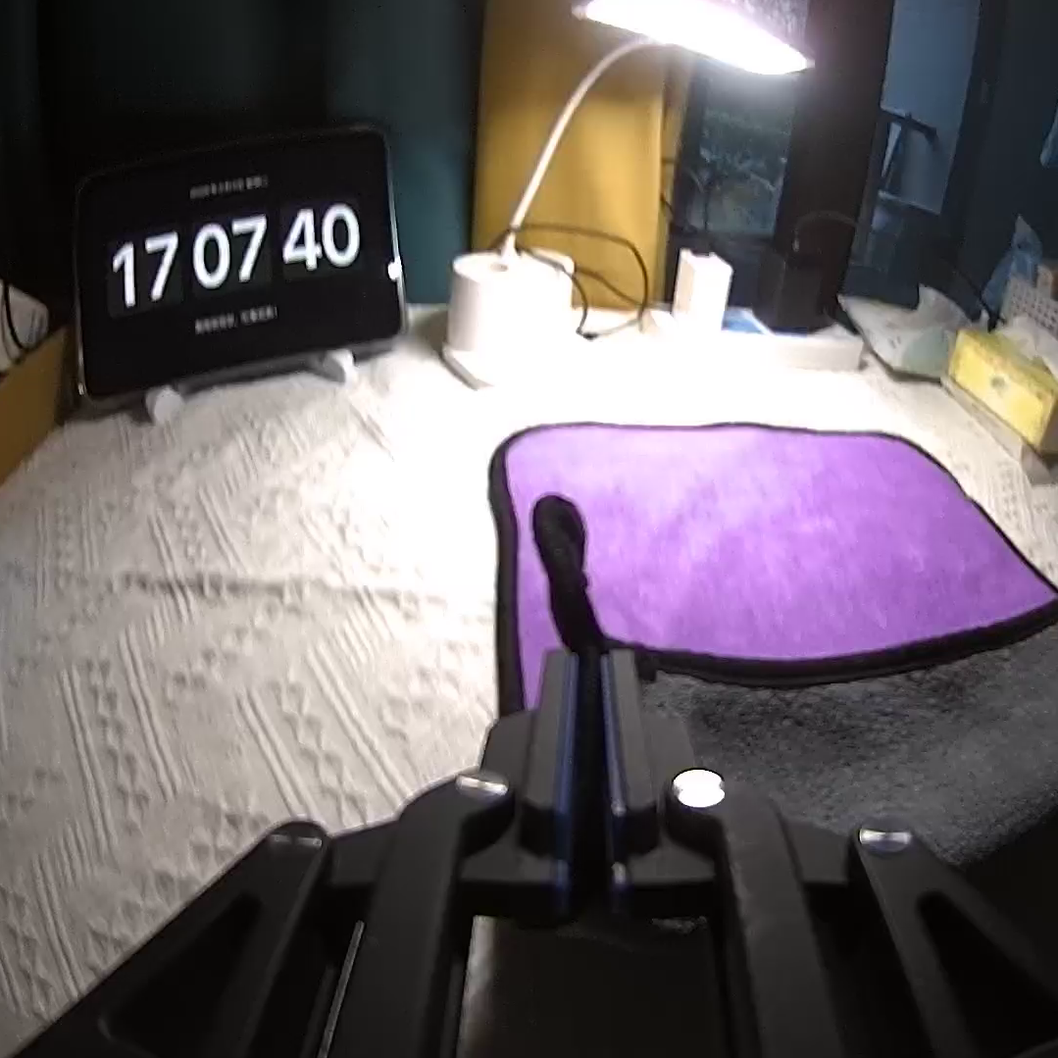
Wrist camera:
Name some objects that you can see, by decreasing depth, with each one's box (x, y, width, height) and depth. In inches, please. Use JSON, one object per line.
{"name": "white power strip", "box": [643, 309, 221, 63], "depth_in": 17.9}
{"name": "white power adapter", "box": [672, 250, 60, 82], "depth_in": 16.4}
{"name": "black tablet", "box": [75, 127, 330, 273], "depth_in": 13.8}

